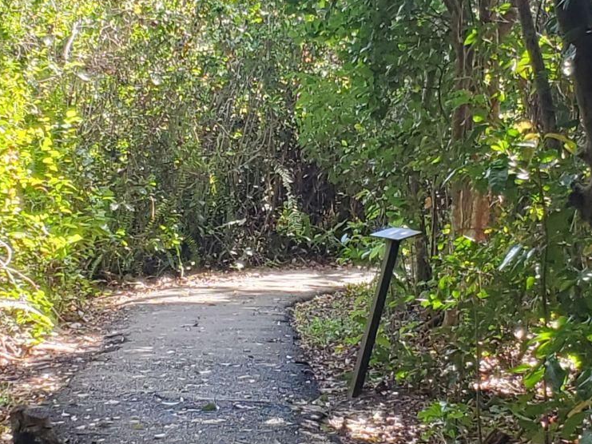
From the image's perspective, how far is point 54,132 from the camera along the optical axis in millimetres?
10731

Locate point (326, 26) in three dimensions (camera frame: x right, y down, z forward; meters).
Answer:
(0.29, -1.82, 8.44)

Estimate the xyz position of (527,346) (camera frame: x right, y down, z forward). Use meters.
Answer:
(1.26, 0.68, 4.83)

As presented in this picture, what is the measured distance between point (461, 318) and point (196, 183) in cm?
1063

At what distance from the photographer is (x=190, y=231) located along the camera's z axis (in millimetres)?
16331

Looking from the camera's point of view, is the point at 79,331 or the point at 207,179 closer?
the point at 79,331

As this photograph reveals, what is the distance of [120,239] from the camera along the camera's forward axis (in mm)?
13864

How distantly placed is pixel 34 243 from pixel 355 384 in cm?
390

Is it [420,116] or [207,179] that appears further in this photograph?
[207,179]

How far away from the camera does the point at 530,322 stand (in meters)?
4.64

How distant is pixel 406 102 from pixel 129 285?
796cm

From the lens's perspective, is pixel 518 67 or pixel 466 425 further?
pixel 466 425

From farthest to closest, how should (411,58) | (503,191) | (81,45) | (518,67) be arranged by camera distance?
(81,45)
(411,58)
(518,67)
(503,191)

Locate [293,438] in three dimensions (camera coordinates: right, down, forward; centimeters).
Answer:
(-1, 137, 568)

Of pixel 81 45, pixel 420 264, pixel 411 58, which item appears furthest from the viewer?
pixel 81 45

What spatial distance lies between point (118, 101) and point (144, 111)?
0.48m

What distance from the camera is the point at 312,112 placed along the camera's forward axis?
10.7 m

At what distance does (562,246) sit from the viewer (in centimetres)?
338

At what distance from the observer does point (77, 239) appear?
10.9 meters

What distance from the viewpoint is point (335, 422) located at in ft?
20.2

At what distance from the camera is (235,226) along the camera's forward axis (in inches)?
674

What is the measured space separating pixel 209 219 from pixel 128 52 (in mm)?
3367

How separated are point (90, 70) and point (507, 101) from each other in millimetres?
9855
